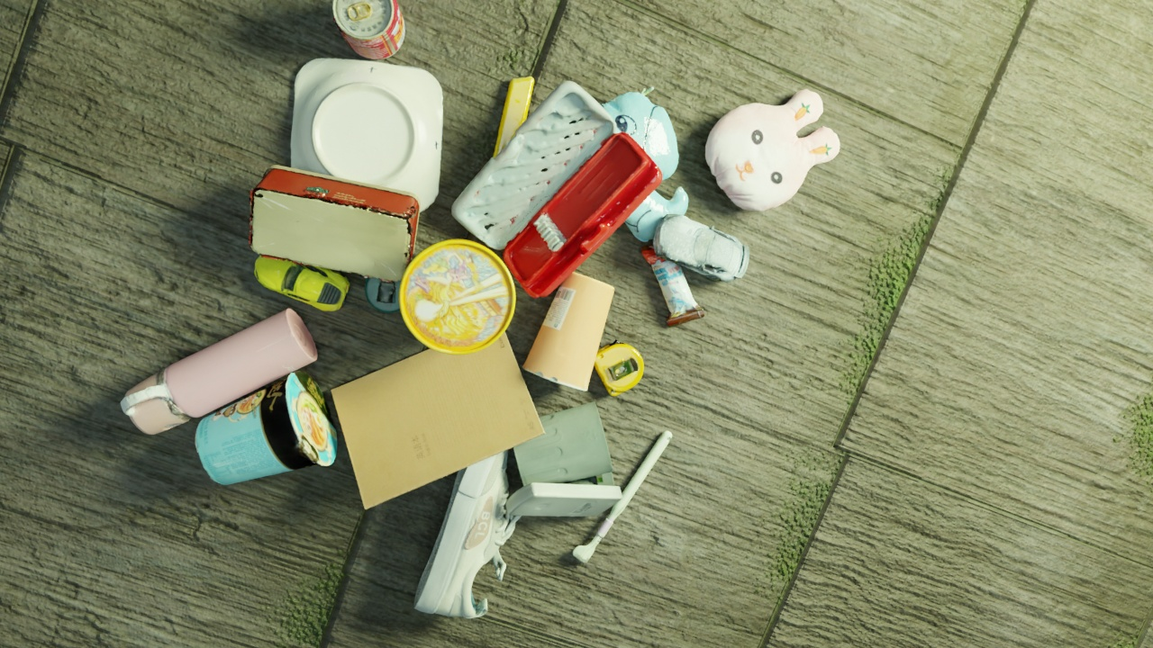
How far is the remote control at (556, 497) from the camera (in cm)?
94.5
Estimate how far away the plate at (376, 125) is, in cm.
90.3
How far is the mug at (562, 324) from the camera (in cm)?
93.8
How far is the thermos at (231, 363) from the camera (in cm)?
89.6
